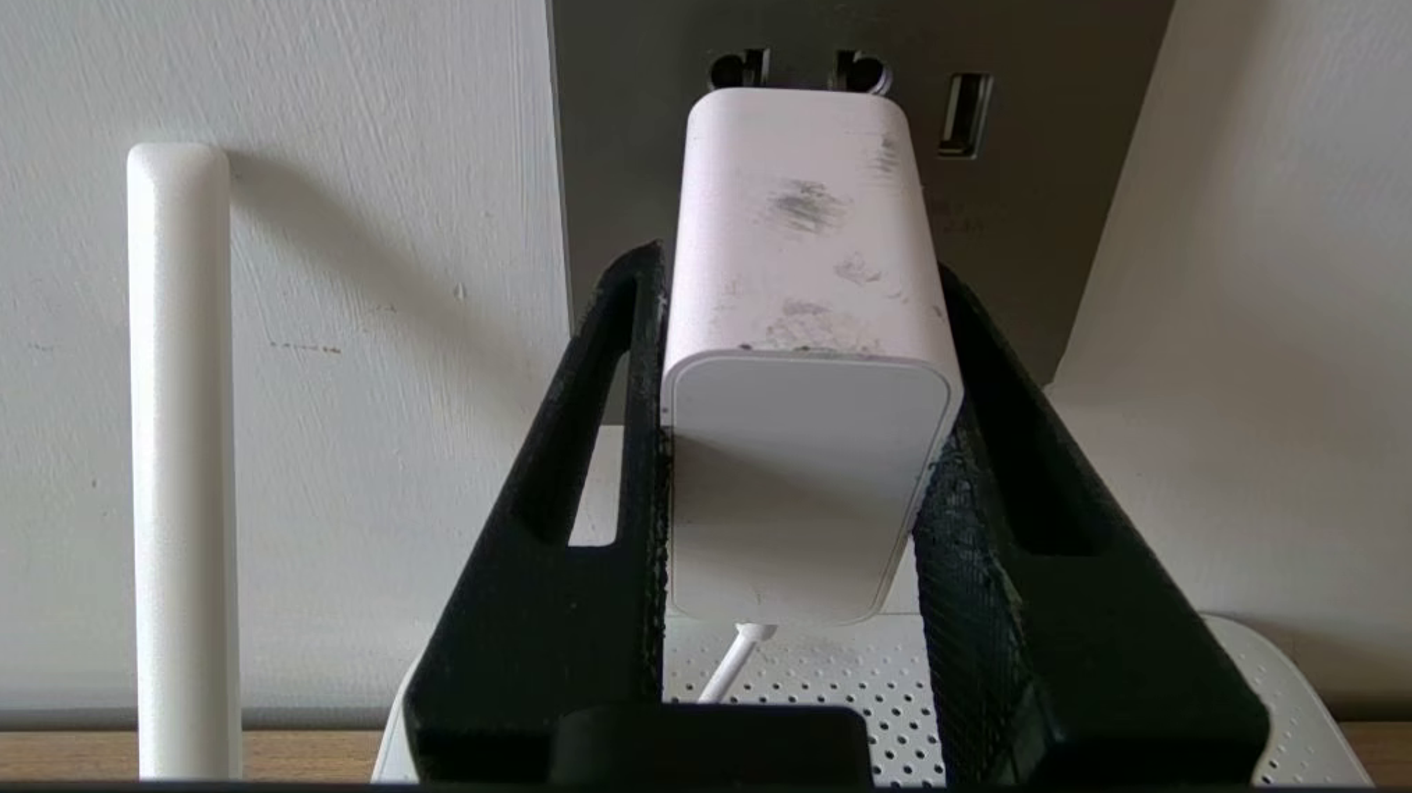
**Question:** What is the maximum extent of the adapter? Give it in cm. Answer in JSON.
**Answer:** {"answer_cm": 7.1}

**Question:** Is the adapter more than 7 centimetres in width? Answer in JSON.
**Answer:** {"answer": false}

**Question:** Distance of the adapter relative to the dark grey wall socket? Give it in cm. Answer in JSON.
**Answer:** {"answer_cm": 7.2}

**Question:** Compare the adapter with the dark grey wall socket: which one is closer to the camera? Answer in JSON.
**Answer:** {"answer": "adapter"}

